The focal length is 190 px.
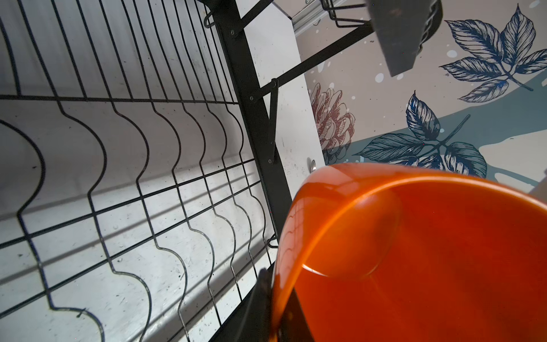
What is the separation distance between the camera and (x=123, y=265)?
17.4cm

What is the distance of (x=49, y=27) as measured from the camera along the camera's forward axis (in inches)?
6.20

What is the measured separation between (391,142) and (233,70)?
495 mm

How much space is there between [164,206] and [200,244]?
0.198 feet

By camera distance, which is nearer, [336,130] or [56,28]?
[56,28]

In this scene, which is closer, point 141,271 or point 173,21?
point 141,271

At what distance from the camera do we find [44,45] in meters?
0.154

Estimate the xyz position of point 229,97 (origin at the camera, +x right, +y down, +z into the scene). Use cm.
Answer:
(-7.1, -10.7, 32.0)

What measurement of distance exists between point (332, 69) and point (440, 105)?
1.028 feet

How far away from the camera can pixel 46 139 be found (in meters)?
0.149

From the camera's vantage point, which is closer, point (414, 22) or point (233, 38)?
point (414, 22)

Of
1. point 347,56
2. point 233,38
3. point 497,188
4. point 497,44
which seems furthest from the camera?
point 347,56

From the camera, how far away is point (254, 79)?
301mm

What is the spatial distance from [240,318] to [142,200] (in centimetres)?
17.5

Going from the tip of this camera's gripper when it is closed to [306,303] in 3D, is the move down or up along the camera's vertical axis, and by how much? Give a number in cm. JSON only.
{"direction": "down", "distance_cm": 3.5}

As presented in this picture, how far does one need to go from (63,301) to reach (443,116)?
72.2cm

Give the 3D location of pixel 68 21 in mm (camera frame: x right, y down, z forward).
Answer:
(-177, -117, 167)

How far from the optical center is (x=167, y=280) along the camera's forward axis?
0.199 metres

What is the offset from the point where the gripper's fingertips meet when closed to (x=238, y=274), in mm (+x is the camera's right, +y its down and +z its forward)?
(-44, 81, 158)

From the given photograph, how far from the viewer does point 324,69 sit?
2.146ft

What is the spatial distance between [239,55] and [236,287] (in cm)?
31.9

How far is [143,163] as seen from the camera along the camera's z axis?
0.197 meters

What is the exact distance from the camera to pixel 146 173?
198mm

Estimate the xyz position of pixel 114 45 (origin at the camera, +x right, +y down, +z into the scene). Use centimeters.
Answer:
(-15.6, -11.2, 18.9)

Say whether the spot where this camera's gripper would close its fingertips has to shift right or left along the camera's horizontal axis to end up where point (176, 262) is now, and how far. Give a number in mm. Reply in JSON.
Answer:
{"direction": "left", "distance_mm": 103}

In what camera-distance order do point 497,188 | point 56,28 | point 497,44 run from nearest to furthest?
point 497,188
point 56,28
point 497,44

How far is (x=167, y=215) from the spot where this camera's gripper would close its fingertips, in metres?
0.160
